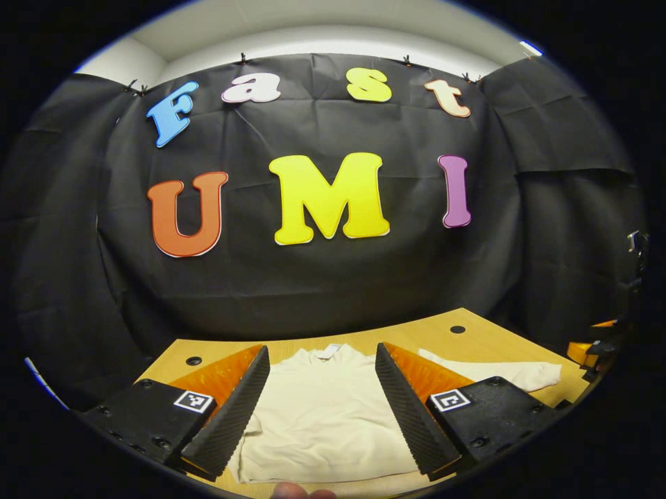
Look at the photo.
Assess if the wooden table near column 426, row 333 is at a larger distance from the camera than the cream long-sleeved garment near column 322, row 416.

Yes

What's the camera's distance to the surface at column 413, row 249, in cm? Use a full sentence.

The z-distance from the camera to the surface at column 413, row 249 is 73.4 cm.

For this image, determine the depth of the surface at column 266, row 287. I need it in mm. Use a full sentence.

The z-distance from the camera to the surface at column 266, row 287 is 672 mm.

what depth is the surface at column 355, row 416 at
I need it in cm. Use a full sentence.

The range from the camera to the surface at column 355, row 416 is 29.7 cm.

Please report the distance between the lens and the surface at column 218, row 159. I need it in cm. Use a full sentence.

Measured from the camera, the surface at column 218, row 159 is 61.4 cm away.

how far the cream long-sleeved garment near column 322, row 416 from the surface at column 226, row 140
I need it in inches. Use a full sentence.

Measured in 3D, the distance from the cream long-sleeved garment near column 322, row 416 to the surface at column 226, row 140 is 35.6 in.

